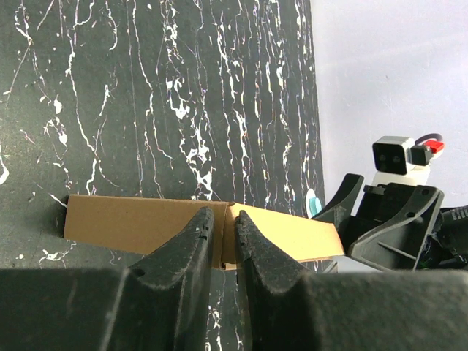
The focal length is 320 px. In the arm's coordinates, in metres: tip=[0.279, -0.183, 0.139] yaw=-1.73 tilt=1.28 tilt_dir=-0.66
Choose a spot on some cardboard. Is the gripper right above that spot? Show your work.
Cardboard: pixel (130, 224)
Where the gripper would land: (150, 215)
Gap right in the picture: about -0.002 m
Gap up in the picture: about -0.005 m
Picture right, in the arm's axes = (cos(yaw), sin(yaw)) = (cos(-1.73), sin(-1.73)) = (-0.159, -0.987)
Picture up, in the arm's axes = (-sin(yaw), cos(yaw)) = (0.987, -0.159)
Move = gap right * picture right + gap up * picture up = -0.002 * (-0.159, -0.987) + (-0.005) * (0.987, -0.159) = (-0.005, 0.003) m
New position = tip + move = (0.279, -0.183) + (-0.005, 0.003) = (0.274, -0.180) m
Length of the move = sqrt((-0.005)^2 + 0.003^2) = 0.006 m
Lined up (within 0.02 m)? 0.006 < 0.02, so yes
